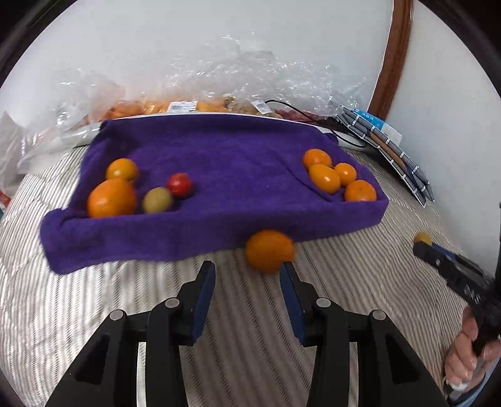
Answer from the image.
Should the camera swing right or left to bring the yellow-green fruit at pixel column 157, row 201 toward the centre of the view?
left
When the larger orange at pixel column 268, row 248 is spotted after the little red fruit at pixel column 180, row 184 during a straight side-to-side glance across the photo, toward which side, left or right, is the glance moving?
right
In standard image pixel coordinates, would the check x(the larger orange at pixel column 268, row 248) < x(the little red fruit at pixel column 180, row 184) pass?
no
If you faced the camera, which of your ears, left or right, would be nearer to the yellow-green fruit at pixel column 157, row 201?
right
